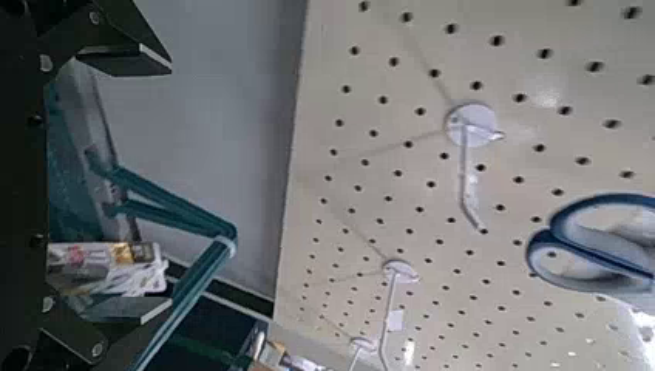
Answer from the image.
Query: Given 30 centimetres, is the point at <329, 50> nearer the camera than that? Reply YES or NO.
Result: YES
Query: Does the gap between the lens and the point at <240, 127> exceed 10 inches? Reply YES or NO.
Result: YES
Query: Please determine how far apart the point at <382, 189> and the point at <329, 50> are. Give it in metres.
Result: 0.124 metres
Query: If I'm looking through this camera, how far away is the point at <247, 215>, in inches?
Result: 16.9 inches
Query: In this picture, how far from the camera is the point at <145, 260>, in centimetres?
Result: 30.4 centimetres
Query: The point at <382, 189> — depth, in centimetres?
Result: 29.7 centimetres
